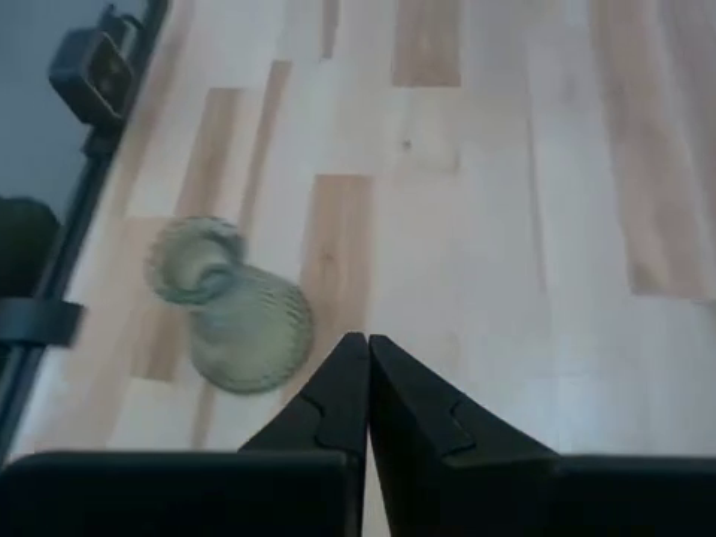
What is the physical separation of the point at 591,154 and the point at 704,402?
14.9cm

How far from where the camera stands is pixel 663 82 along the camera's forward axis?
325 millimetres

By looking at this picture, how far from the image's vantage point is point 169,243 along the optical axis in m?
0.191

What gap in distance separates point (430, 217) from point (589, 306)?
0.097 meters

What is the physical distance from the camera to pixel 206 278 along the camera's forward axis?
0.195 m

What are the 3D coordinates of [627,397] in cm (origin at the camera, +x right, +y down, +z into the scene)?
(12.9, 6.2, 24.2)

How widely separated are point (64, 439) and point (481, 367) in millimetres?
220

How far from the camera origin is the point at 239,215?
297 millimetres

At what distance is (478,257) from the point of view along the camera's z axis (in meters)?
0.278

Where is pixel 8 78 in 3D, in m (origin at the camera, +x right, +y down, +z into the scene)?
(-1.045, -0.569, 1.369)

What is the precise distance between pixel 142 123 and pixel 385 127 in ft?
0.564

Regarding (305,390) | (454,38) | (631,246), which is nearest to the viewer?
(305,390)

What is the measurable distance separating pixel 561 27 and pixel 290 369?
0.301 metres

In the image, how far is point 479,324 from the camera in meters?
0.261

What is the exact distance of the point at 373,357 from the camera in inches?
3.58

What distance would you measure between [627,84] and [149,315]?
1.090ft

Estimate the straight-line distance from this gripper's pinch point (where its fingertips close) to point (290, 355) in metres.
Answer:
0.142

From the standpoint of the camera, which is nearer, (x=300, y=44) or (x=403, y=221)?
(x=403, y=221)

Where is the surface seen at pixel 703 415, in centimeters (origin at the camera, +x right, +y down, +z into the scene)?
(16.1, 6.9, 23.7)

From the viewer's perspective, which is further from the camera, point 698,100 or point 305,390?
point 698,100

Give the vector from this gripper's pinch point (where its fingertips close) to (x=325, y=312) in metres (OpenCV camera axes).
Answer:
(-0.020, 0.005, 0.158)

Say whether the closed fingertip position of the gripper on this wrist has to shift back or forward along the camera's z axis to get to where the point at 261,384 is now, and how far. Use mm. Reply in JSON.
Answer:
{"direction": "forward", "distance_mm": 137}

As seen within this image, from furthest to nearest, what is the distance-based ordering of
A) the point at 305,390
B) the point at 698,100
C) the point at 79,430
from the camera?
the point at 698,100, the point at 79,430, the point at 305,390

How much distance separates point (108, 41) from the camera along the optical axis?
0.306 meters

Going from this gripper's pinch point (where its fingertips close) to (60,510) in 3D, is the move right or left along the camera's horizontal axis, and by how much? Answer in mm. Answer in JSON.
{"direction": "left", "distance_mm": 24}

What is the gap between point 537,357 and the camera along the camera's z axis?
0.252 metres
